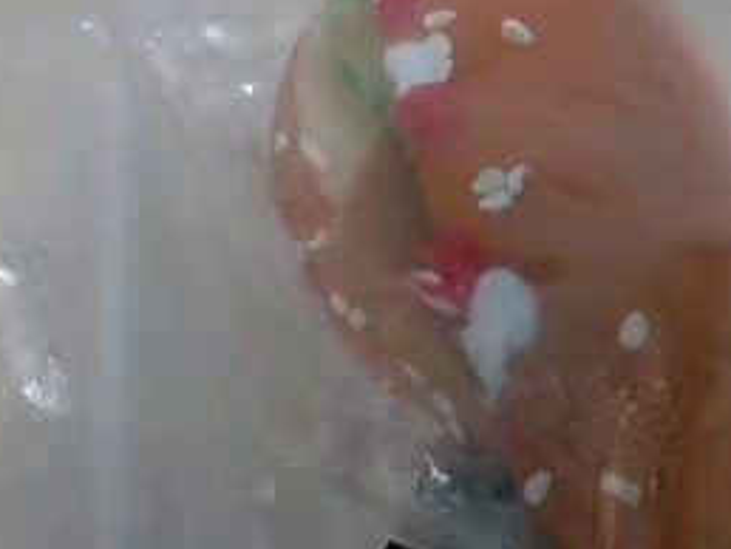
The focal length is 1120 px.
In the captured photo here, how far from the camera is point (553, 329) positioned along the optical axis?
0.07 metres

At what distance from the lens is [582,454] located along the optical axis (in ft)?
0.21

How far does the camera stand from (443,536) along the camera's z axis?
0.07m

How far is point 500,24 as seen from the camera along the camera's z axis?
78 mm

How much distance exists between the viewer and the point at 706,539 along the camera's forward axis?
0.06 meters

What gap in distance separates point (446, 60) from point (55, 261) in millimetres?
82

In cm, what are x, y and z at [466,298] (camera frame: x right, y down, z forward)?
(0.6, 0.2, 6.9)

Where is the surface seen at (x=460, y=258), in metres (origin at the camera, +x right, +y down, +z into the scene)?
(0.006, -0.001, 0.069)

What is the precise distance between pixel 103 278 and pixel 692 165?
0.08 meters

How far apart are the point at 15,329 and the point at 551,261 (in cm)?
9.2

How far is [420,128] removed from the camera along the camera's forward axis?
74mm

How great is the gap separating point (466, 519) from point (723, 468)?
0.02 m

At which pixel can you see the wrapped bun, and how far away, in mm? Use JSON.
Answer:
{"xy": [548, 318], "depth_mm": 67}

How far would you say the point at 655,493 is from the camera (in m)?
0.06

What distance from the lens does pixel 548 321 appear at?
6.6cm
